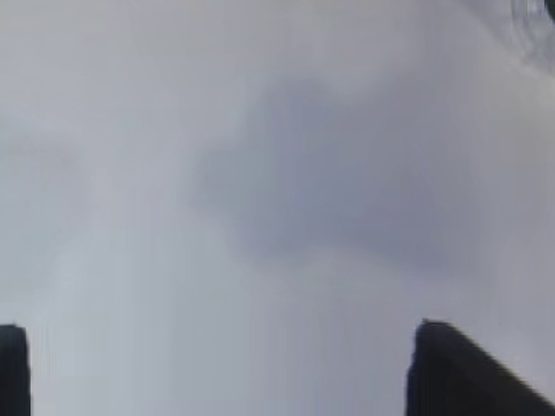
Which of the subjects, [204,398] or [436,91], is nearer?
[204,398]

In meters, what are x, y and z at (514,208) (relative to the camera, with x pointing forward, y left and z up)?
(0.279, -0.084, 0.000)

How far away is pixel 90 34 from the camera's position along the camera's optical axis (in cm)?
26.3

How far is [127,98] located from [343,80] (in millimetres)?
78

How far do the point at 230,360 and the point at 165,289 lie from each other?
3.3cm

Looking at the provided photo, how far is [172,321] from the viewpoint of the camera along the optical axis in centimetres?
25.8

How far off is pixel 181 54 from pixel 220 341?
0.338 ft

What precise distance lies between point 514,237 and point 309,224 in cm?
7.3

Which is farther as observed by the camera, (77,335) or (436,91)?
(436,91)

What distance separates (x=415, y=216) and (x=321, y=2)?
0.279ft

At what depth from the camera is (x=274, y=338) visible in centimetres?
26.2

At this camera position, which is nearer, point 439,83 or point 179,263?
point 179,263

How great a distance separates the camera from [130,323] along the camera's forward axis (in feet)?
0.839

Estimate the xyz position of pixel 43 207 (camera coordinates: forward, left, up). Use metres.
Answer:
(0.255, 0.081, 0.000)

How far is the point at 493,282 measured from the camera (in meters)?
0.275

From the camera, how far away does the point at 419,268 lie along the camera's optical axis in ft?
0.893

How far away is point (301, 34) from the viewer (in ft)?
0.902

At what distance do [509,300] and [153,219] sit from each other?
0.128 m

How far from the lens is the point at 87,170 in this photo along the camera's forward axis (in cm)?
25.8

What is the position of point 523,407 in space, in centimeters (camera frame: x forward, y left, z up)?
(9.6, -2.9, -2.4)

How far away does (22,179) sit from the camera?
0.836 feet
